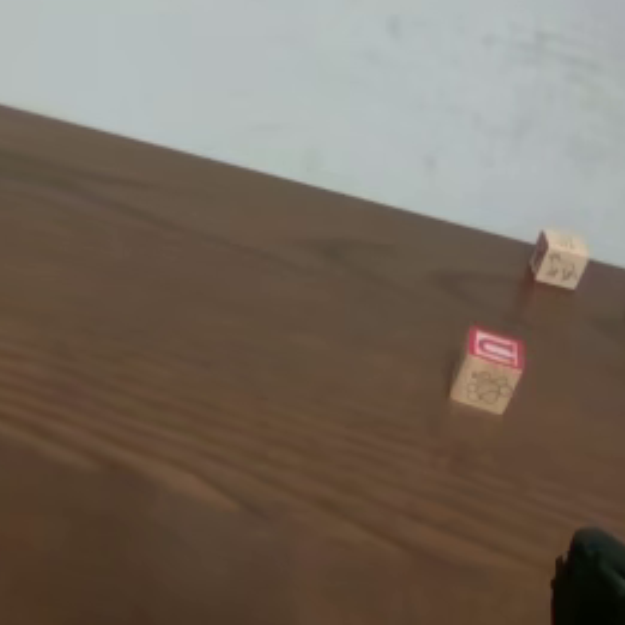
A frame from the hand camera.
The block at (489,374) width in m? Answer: 0.031 metres
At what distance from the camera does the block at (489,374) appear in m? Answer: 0.405 metres
